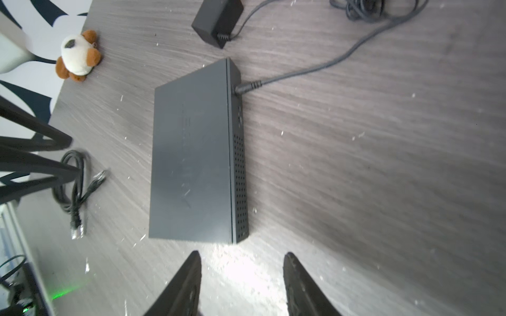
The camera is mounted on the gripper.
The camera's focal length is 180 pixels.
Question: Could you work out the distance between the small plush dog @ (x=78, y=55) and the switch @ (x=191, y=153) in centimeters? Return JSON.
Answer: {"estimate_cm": 33.4}

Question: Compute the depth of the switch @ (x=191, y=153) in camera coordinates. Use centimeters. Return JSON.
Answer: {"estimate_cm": 17.4}

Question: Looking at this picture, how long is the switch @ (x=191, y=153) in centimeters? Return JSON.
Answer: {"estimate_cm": 15.8}

